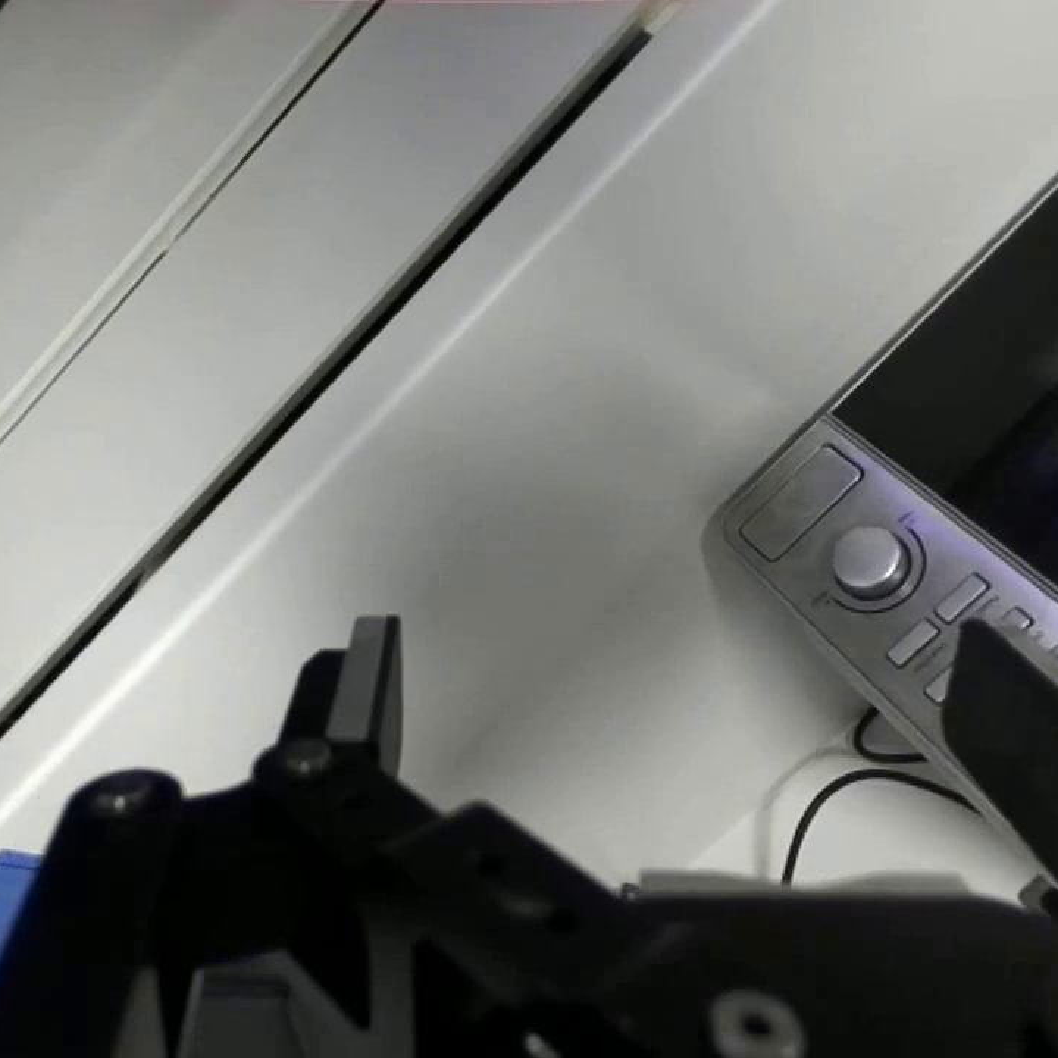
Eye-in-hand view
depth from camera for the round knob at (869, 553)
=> 46.6 centimetres.
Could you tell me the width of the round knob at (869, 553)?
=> 3.2 centimetres.
